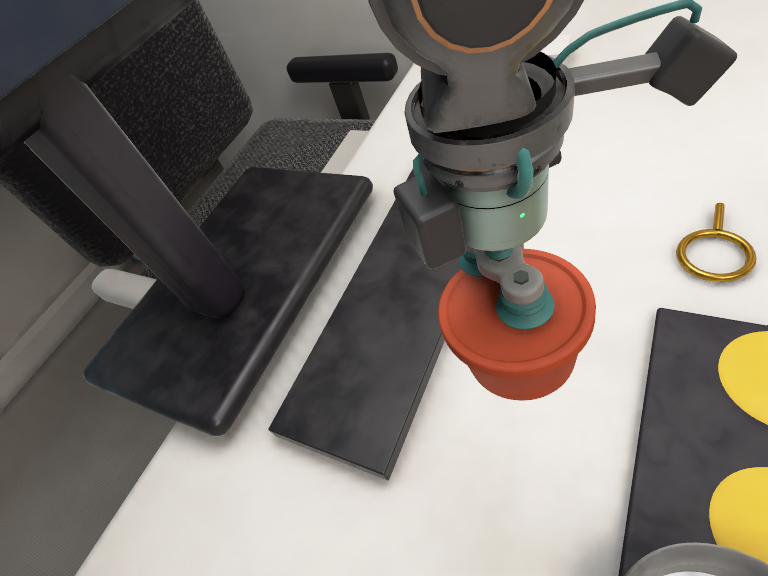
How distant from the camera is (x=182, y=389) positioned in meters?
0.579

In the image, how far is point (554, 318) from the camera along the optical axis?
0.888 ft

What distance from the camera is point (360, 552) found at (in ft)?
1.505

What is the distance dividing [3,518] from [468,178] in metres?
1.901

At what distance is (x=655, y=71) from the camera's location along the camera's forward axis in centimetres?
19.6

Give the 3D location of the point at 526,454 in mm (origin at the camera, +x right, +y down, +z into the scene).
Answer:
(141, 165, 474)

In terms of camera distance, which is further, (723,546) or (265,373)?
(265,373)

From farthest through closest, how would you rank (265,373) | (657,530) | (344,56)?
(344,56), (265,373), (657,530)

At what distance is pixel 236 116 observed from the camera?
133.6 centimetres

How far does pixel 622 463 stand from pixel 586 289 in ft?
0.854

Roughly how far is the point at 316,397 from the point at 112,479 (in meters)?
1.253

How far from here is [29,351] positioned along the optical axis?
1.797 m

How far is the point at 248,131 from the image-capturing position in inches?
70.94

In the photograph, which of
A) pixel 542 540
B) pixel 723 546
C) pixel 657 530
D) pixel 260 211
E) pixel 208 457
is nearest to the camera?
pixel 723 546

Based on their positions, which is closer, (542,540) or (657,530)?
(657,530)

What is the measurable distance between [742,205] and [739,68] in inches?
11.92

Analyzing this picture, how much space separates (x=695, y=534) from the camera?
1.281ft

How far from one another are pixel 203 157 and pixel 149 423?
0.876 metres

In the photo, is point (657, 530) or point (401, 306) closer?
point (657, 530)

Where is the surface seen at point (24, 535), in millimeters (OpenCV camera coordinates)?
(-1061, 731, 1410)

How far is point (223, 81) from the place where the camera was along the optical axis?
127.5cm

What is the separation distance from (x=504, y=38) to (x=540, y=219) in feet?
0.346

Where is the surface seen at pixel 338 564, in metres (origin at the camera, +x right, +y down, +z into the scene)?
(-0.044, 0.265, 0.457)
